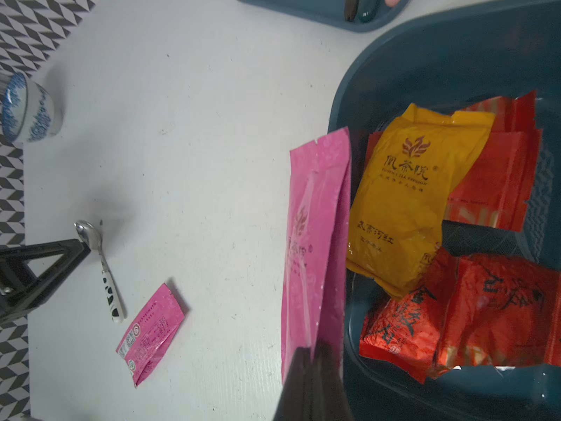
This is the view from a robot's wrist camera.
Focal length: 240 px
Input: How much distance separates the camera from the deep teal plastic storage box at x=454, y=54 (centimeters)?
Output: 13.9 cm.
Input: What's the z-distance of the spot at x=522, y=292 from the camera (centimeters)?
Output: 11.7 cm.
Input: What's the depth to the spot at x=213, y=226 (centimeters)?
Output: 26.9 cm.
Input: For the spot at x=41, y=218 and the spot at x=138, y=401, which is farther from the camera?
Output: The spot at x=41, y=218.
